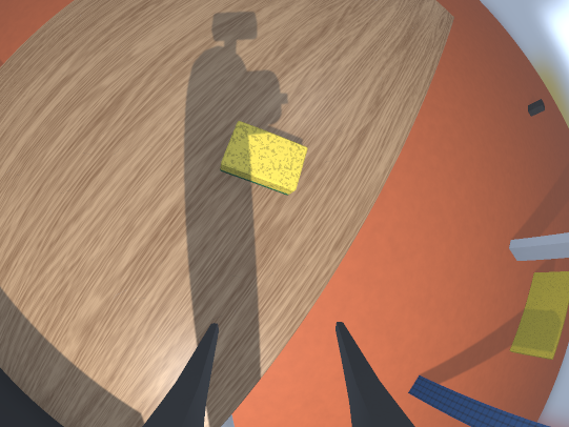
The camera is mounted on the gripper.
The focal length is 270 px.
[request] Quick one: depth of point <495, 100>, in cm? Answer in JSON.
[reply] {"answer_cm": 180.3}
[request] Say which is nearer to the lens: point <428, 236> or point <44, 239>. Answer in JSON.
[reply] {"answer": "point <44, 239>"}
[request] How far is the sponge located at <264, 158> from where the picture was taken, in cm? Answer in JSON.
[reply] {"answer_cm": 34.9}
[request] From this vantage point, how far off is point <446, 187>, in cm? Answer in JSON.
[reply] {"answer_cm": 139.9}
